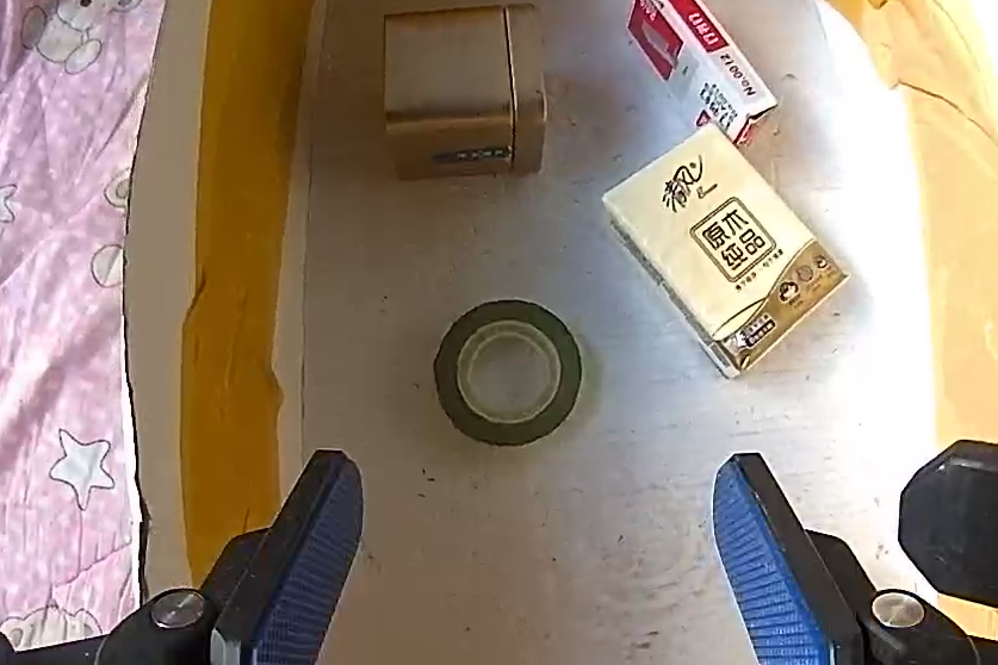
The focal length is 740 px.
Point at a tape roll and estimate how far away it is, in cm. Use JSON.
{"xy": [493, 422], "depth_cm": 24.0}
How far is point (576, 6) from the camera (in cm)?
29.5
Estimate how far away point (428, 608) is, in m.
0.228
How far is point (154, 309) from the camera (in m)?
0.146
